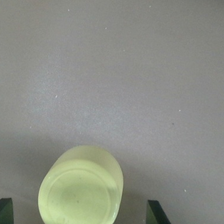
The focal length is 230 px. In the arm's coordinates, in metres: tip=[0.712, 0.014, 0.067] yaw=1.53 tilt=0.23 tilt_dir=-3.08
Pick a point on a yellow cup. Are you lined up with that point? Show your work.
Yellow cup: pixel (82, 201)
Going straight down, the gripper lands at: (81, 206)
Offset right in the picture ≈ 0.002 m
Offset up in the picture ≈ 0.006 m
Picture right, in the arm's axes = (cos(yaw), sin(yaw)) = (cos(1.53), sin(1.53)) = (0.041, 0.999)
Picture up, in the arm's axes = (-sin(yaw), cos(yaw)) = (-0.999, 0.041)
Move = offset right × picture right + offset up × picture up = 0.002 × (0.041, 0.999) + 0.006 × (-0.999, 0.041) = (-0.006, 0.002) m
New position = tip + move = (0.712, 0.014) + (-0.006, 0.002) = (0.706, 0.016) m
Distance to move = √((-0.006)² + 0.002²) = 0.006 m
Lined up (within 0.02 m)? 0.006 < 0.02, so yes
